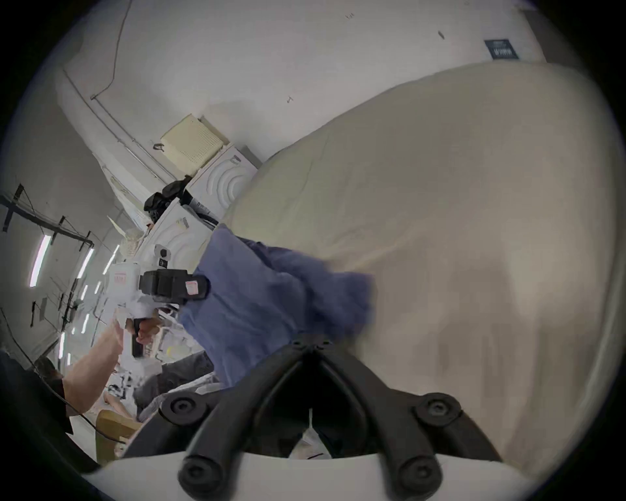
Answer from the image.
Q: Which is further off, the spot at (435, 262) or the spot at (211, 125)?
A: the spot at (211, 125)
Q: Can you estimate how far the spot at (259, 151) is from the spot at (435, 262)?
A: 1.630 m
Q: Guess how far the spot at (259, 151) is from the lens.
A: 1.400 m
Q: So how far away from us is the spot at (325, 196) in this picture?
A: 0.310 m
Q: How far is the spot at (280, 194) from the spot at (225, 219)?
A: 0.609 m
